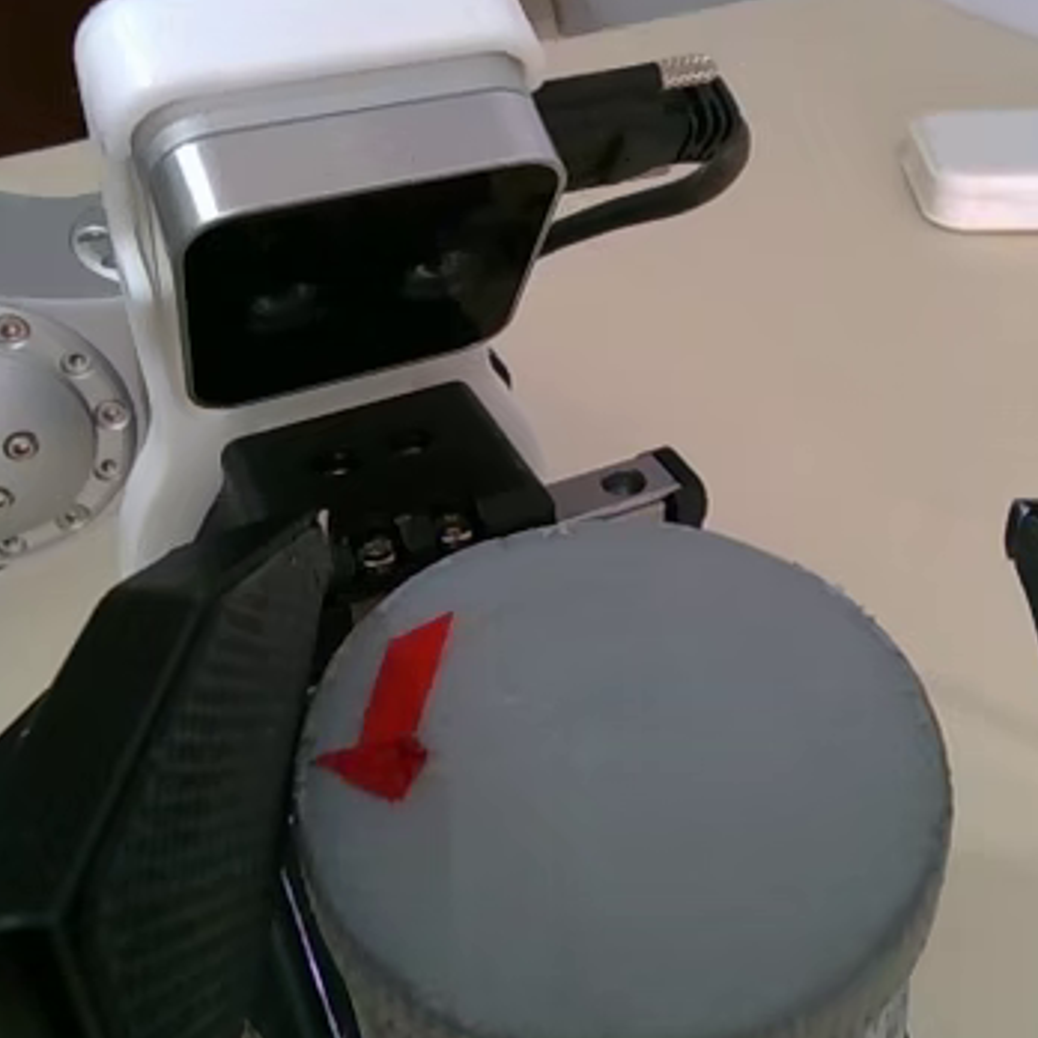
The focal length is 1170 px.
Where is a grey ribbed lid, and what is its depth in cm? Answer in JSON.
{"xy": [651, 881], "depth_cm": 7.6}
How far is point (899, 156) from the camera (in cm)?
60.6
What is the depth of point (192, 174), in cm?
10.8
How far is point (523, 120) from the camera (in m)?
0.12
